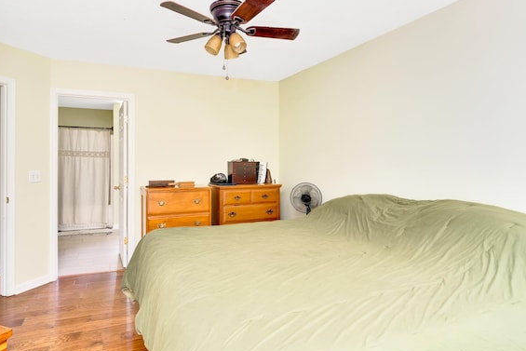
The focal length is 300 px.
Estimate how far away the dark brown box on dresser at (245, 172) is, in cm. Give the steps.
Edge pixels: (227, 172), (257, 172)
Physical size ≈ 37.6 cm
Apparent size = 257 - 227 = 30 px
Depth = focal length × physical size / apparent size = 300 × 37.6 / 30 = 376.0 cm
